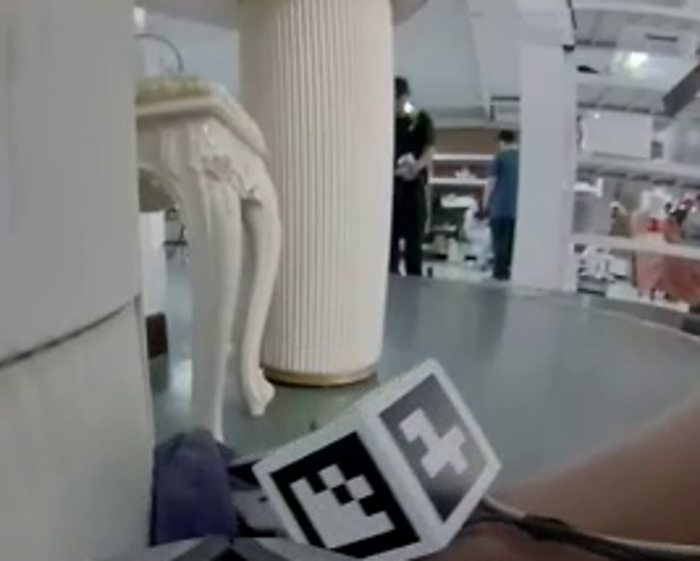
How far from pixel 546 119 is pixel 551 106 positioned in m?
0.074

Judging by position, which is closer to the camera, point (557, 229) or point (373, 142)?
point (373, 142)

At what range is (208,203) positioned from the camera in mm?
304

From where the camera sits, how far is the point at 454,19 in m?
3.736

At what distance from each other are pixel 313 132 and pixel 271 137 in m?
0.067

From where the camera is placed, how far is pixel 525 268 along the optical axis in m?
2.228

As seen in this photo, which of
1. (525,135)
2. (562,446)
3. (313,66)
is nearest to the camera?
(562,446)

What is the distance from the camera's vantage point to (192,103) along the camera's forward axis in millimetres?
301

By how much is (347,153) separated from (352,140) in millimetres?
24

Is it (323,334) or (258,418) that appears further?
(323,334)

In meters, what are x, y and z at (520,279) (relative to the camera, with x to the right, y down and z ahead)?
(0.928, -0.022, 2.235)

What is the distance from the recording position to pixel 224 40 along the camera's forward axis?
3.937m

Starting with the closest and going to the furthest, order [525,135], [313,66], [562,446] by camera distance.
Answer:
[562,446] → [313,66] → [525,135]

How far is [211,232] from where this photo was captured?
30.7cm

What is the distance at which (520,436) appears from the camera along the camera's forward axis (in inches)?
21.79

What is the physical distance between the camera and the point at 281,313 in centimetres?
66.1

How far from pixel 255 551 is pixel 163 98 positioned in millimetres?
331

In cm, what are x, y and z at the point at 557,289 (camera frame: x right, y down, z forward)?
(112.2, 2.6, 218.8)

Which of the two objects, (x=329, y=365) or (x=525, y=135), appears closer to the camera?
(x=329, y=365)

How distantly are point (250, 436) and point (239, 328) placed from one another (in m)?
0.148

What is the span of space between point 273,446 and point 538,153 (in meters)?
2.198

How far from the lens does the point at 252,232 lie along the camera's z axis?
1.694 ft

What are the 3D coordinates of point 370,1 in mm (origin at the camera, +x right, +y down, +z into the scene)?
(60, -469, 639)
